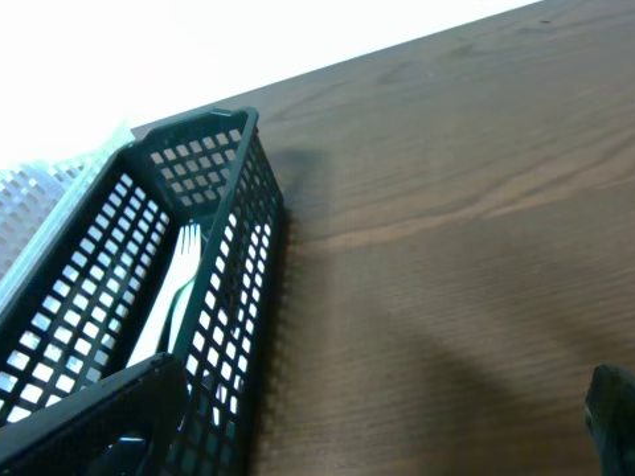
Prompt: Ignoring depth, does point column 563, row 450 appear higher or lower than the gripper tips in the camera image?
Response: lower

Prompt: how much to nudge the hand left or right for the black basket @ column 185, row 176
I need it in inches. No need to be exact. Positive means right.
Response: -7

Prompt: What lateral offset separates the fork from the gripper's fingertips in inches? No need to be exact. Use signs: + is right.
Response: -6

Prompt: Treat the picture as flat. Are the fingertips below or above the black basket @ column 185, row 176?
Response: below

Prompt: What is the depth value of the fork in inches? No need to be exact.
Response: 14

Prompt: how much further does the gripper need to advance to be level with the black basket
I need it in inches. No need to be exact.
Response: 11

